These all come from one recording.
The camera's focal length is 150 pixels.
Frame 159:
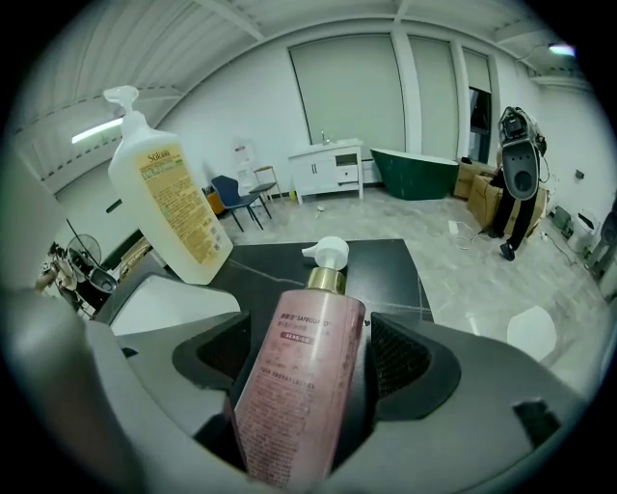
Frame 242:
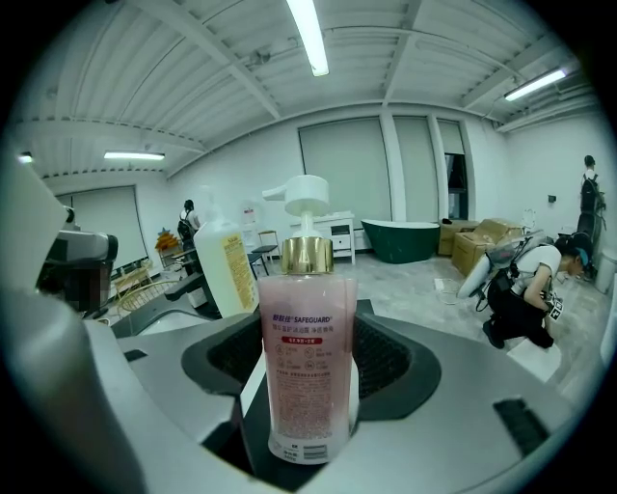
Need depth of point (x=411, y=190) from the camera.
roughly 2.31m

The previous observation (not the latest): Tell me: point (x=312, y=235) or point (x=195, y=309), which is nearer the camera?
point (x=195, y=309)

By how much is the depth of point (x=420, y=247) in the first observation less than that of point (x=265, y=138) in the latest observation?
1.42m

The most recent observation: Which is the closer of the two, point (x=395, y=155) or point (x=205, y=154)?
point (x=395, y=155)

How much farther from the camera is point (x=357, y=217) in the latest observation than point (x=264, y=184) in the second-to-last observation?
0.41m

